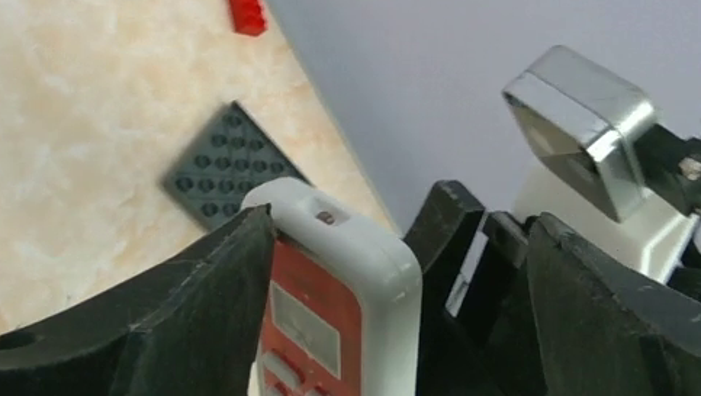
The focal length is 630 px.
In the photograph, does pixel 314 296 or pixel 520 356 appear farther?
pixel 520 356

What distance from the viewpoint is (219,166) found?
59.6 centimetres

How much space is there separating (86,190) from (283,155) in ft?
0.696

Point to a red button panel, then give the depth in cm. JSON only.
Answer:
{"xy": [299, 380], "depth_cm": 17.4}

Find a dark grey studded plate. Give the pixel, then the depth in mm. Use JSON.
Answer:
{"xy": [232, 166], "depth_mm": 608}

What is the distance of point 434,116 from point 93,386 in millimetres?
711

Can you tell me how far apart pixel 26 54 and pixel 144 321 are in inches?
19.01

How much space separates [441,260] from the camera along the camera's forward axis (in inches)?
8.58

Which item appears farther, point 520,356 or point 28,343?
point 520,356

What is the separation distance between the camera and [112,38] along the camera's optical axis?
559mm

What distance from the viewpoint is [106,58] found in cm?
54.8

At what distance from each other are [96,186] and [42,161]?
4.4cm

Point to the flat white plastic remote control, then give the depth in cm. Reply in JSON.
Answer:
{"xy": [379, 306], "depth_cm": 13.9}

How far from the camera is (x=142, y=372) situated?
0.265ft

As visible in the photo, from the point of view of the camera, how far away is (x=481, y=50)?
69.3cm

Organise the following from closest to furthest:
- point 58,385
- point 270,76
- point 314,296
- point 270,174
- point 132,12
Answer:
1. point 58,385
2. point 314,296
3. point 132,12
4. point 270,174
5. point 270,76

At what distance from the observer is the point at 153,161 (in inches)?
21.78

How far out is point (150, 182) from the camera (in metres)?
0.546

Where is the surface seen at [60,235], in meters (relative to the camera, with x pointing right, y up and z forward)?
(-0.211, -0.026, 0.476)

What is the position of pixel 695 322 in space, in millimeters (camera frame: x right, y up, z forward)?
(48, -17, 84)
